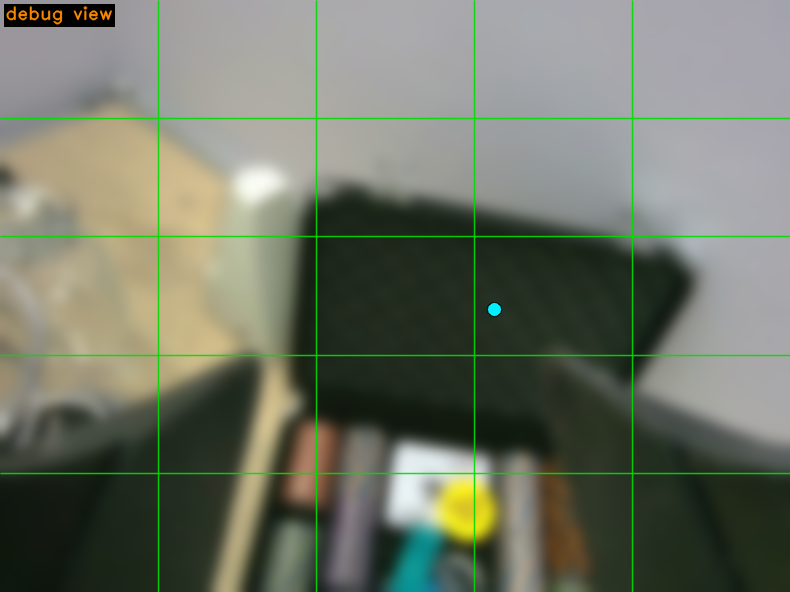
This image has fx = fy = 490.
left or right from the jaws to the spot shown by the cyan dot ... Right.
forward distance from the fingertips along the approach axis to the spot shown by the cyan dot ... 17.0 centimetres.
